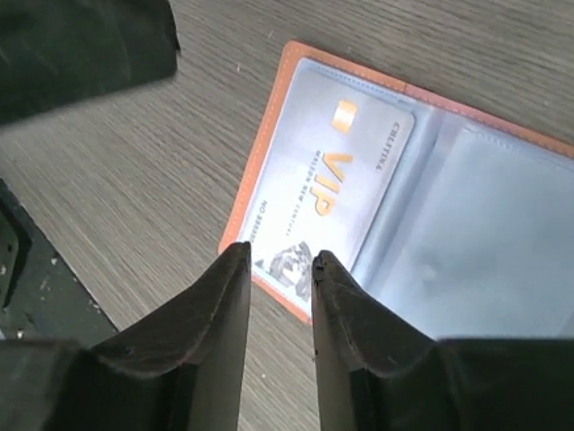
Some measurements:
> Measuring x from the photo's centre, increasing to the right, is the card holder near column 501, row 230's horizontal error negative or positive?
Positive
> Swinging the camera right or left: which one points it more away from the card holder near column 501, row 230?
Left
